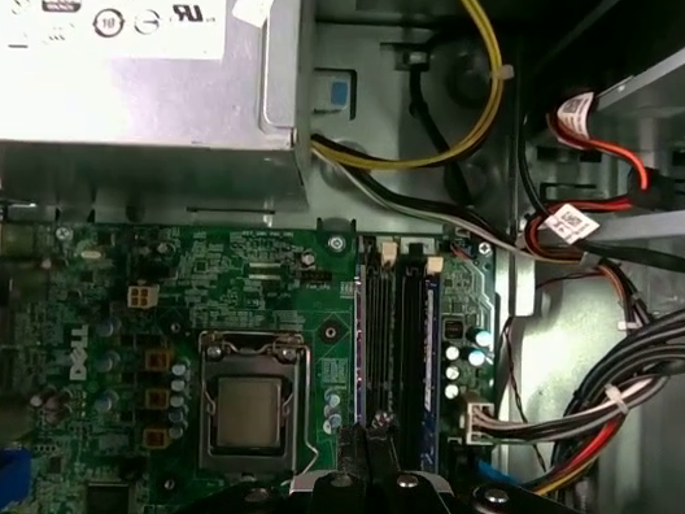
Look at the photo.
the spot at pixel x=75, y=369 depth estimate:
245 millimeters.
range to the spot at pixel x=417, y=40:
264 millimeters.
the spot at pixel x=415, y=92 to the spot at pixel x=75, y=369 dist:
217 millimeters.
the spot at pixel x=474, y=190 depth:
264 millimeters.
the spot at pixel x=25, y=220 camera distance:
246 millimeters.
